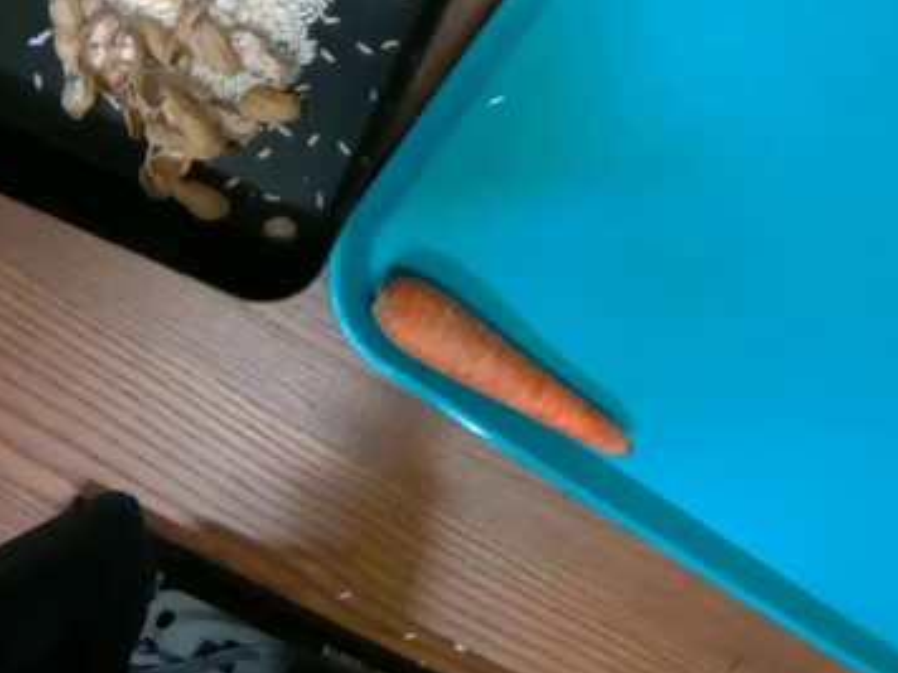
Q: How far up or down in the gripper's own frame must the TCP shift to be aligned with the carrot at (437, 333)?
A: 9.9 centimetres down
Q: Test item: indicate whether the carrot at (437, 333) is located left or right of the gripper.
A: left
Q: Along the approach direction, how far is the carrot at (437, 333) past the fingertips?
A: 20.3 centimetres
